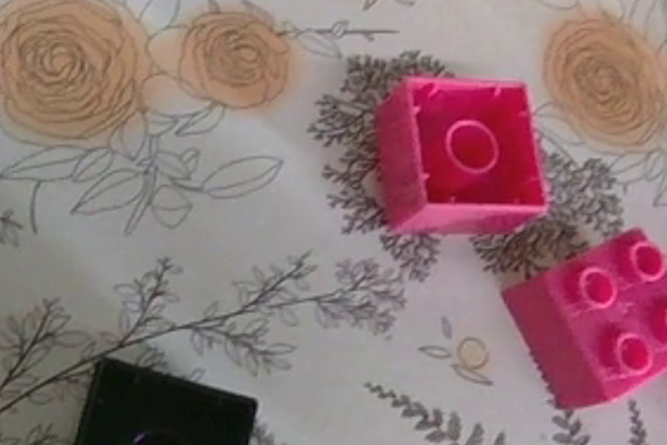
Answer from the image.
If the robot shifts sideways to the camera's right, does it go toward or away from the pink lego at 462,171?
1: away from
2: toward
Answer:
2
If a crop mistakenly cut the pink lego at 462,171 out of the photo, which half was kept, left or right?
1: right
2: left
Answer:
2
